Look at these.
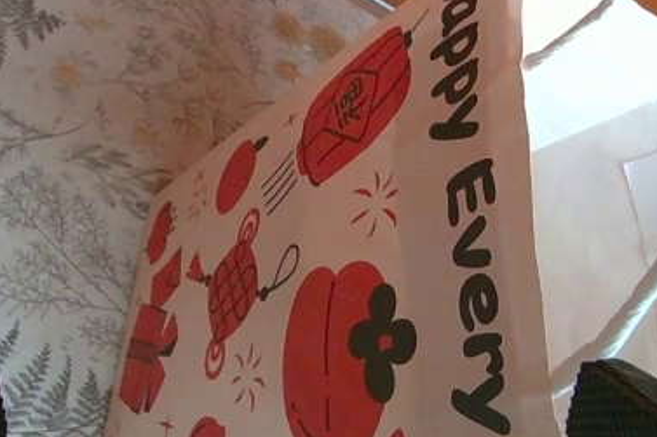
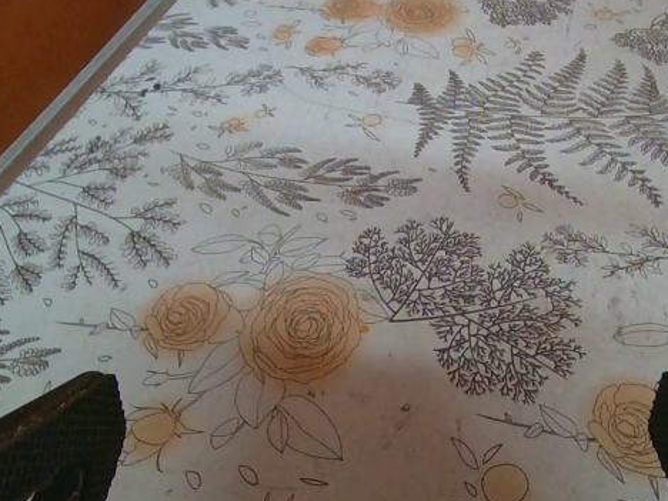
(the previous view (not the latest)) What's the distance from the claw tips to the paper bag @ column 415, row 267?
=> I'd put it at 0.093 metres.
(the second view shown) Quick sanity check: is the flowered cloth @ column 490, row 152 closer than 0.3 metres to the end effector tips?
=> Yes
